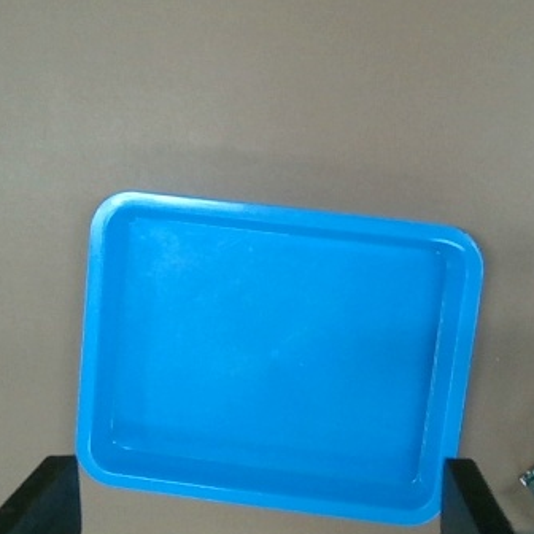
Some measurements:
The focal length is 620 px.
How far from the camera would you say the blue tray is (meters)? 0.556 metres.
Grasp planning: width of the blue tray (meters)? 0.331 metres.
